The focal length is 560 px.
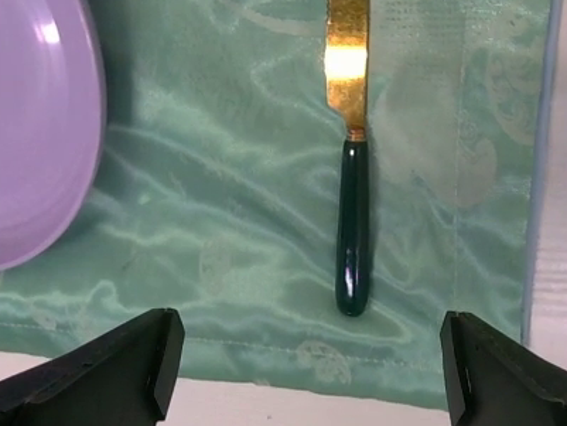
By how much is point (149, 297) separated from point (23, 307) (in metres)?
0.072

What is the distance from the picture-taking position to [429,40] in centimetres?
20.9

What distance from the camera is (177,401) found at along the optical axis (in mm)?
310

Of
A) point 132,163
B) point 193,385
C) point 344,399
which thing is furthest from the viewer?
point 193,385

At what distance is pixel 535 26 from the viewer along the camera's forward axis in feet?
0.647

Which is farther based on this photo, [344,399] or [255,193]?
[344,399]

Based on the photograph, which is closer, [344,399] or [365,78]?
[365,78]

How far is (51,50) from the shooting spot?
9.80 inches

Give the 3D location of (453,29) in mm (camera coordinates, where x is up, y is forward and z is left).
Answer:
(68, 205, -63)

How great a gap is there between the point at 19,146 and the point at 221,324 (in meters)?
0.126

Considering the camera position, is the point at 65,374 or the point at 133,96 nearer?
the point at 65,374

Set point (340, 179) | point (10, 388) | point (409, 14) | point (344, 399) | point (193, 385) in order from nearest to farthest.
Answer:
point (10, 388)
point (409, 14)
point (340, 179)
point (344, 399)
point (193, 385)

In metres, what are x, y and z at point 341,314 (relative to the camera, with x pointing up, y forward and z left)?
(-0.048, 0.256, -0.027)

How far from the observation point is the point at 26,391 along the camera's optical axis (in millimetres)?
91

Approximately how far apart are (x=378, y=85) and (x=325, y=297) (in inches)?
3.85

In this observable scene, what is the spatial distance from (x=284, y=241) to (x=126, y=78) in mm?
96

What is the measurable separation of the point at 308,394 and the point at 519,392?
0.680 feet

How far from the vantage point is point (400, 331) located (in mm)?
251

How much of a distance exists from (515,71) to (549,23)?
0.064ft

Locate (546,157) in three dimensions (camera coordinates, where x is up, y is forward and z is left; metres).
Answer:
(0.022, 0.212, -0.103)

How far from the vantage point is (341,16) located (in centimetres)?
21.4

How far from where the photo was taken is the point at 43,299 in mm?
293

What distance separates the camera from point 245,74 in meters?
0.231
